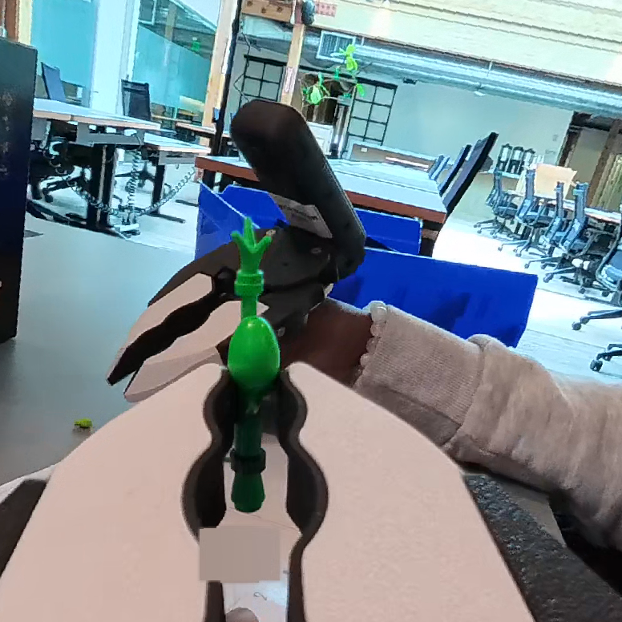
Who's closer to the camera, the spot at pixel 425,507 or the spot at pixel 216,166? the spot at pixel 425,507
farther from camera: the spot at pixel 49,442 than the spot at pixel 172,414? yes
The spot at pixel 301,284 further away than the green bud stem at 250,371? yes
please estimate depth for the spot at pixel 306,563 about 0.08 m
Please estimate how far the green bud stem at 250,371 lies from the spot at pixel 425,507. about 0.04 m
depth from camera for the spot at pixel 184,398 about 0.11 m
The spot at pixel 184,398 is how far from the spot at pixel 49,442? about 0.25 m
What is the direct line distance between the spot at pixel 216,166 and the spot at pixel 306,563? about 1.96 m
